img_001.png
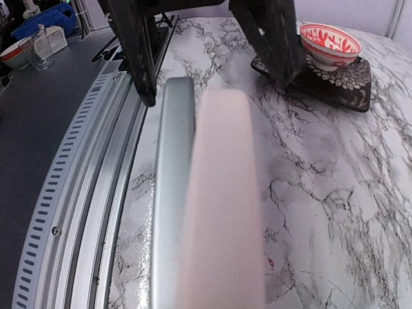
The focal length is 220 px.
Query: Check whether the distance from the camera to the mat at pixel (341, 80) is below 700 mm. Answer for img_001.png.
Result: Yes.
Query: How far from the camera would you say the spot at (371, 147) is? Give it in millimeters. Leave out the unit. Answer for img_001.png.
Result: 239
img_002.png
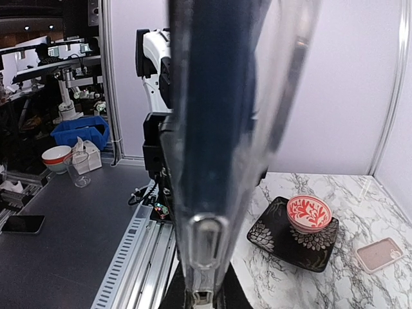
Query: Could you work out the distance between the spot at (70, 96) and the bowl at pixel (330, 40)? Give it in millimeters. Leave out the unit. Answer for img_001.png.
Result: 504
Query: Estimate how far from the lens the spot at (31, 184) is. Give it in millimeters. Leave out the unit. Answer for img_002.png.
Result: 631
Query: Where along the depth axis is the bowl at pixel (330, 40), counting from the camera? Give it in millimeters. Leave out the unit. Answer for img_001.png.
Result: 338
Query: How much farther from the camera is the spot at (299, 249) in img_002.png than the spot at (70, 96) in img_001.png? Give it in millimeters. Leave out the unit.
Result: 73
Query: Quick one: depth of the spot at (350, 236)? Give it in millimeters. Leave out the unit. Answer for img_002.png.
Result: 456
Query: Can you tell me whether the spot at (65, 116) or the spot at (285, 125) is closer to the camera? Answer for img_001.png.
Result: spot at (285, 125)
